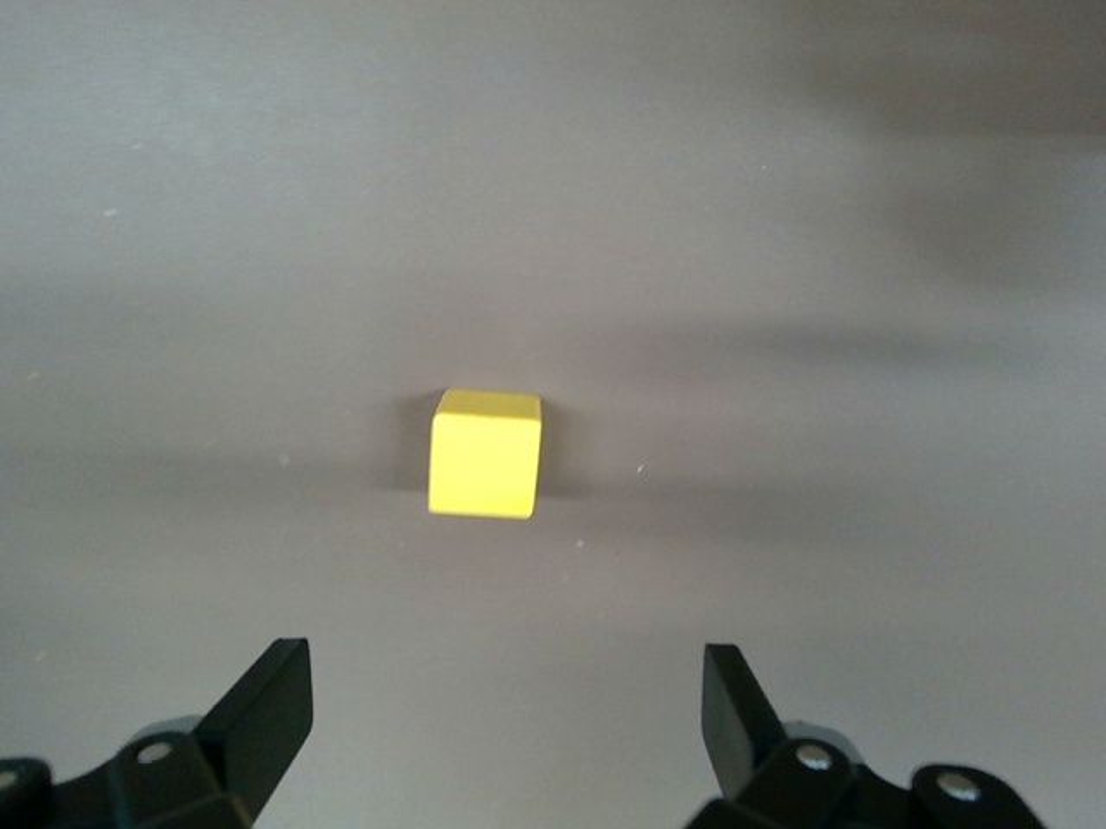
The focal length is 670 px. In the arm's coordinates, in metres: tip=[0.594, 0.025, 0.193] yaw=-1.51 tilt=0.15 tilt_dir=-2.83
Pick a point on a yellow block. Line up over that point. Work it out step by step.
Yellow block: at (486, 436)
Going straight down, the gripper lands at: (517, 459)
Offset right in the image ~ -0.014 m
Offset up in the image ~ 0.013 m
Image right, in the arm's axes = (cos(yaw), sin(yaw)) = (cos(-1.51), sin(-1.51)) = (0.061, -0.998)
Image up, in the arm's axes = (-sin(yaw), cos(yaw)) = (0.998, 0.061)
Move = offset right * image right + offset up * image up = -0.014 * (0.061, -0.998) + 0.013 * (0.998, 0.061) = (0.012, 0.015) m
New position = tip + move = (0.594, 0.025) + (0.012, 0.015) = (0.606, 0.040) m
Distance to move = sqrt(0.012**2 + 0.015**2) = 0.019 m
Lined up already (within 0.02 m)? 0.019 < 0.02, so yes
